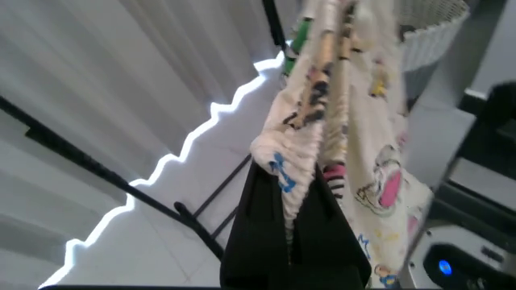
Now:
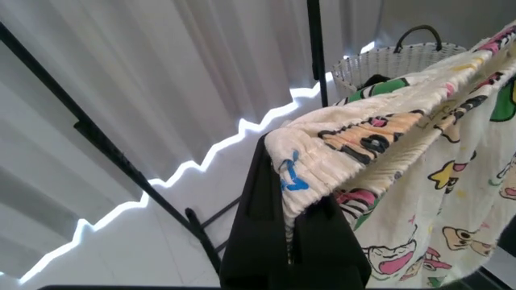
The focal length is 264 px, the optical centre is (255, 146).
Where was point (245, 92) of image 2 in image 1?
[209, 74]
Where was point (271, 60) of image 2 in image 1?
[228, 36]
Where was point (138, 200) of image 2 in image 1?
[123, 204]
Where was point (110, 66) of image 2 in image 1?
[58, 71]
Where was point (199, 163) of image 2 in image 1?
[177, 154]
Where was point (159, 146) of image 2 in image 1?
[132, 146]
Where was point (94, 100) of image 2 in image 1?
[50, 111]
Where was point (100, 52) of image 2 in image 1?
[42, 58]
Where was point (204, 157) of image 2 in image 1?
[181, 148]
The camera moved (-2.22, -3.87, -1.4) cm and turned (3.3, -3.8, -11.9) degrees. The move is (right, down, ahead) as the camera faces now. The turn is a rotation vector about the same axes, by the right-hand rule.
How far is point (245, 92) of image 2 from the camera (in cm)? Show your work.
Same point in image 1: (209, 74)
Lens distortion: small
Without the rotation = (209, 74) rotated by (-3.3, 3.8, 11.9) degrees = (241, 85)
Disparity in y = 85 - 92 = -7 px, too small to triangulate
Depth ≈ 136.3 cm
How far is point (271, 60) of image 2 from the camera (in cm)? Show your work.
Same point in image 1: (228, 36)
Lens distortion: small
Without the rotation = (228, 36) rotated by (-3.3, 3.8, 11.9) degrees = (267, 52)
Disparity in y = 52 - 60 = -8 px, too small to triangulate
Depth ≈ 135.2 cm
